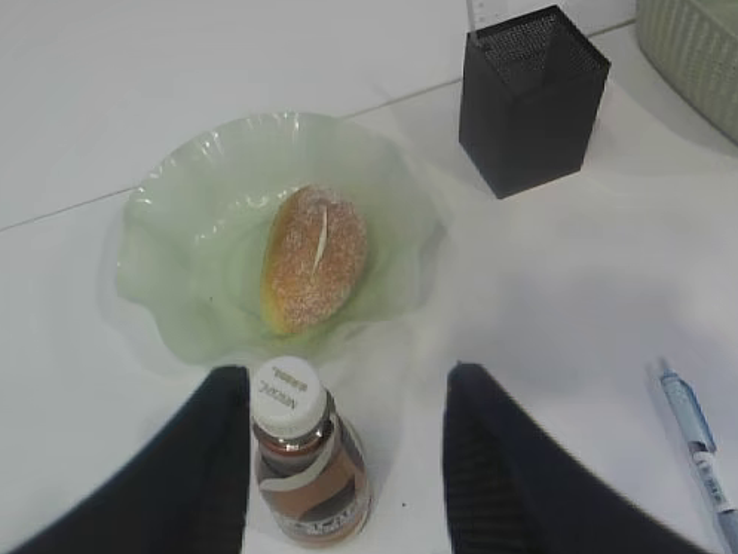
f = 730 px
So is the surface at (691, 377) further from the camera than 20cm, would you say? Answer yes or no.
Yes.
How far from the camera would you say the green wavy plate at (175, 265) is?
51.8cm.
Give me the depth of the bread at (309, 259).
46.6cm.
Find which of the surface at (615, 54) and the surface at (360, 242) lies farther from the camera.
The surface at (615, 54).
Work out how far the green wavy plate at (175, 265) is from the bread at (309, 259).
11.3cm.
